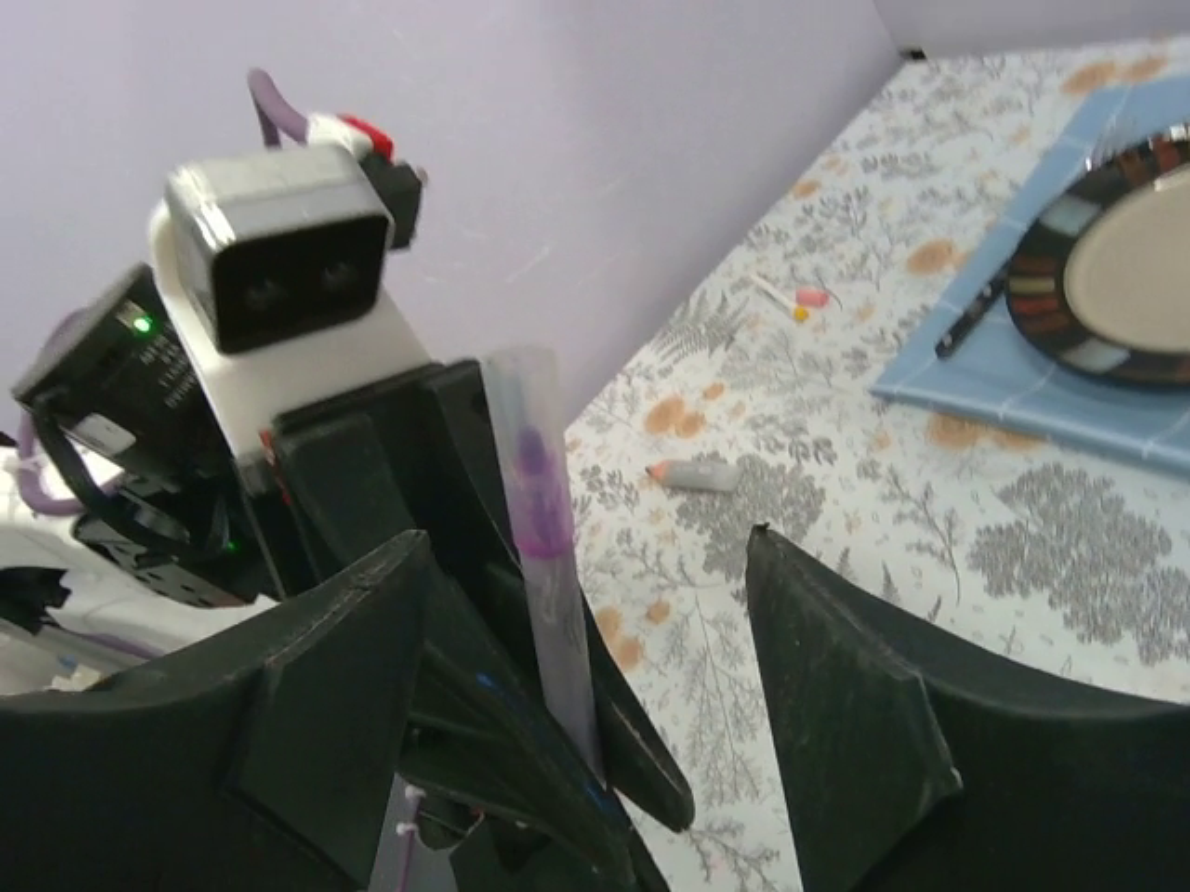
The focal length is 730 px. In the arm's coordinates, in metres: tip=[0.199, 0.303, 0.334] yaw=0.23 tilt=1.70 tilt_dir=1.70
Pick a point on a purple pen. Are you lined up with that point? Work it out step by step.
Purple pen: at (517, 376)
Going straight down, the gripper lands at: (588, 548)
Gap right in the picture ≈ 0.014 m (measured parallel to the ground, though from here the point appears left of the landing spot)
Gap up in the picture ≈ 0.004 m
Picture right, in the arm's axes = (cos(yaw), sin(yaw)) = (cos(0.23), sin(0.23)) = (0.974, 0.228)
Picture up, in the arm's axes = (-sin(yaw), cos(yaw)) = (-0.228, 0.974)
Move = gap right × picture right + gap up × picture up = 0.014 × (0.974, 0.228) + 0.004 × (-0.228, 0.974) = (0.013, 0.007) m
Target = tip + move = (0.199, 0.303) + (0.013, 0.007) = (0.212, 0.310) m
Length of the move = √(0.013² + 0.007²) = 0.015 m
Lined up (within 0.02 m)? 0.015 < 0.02, so yes
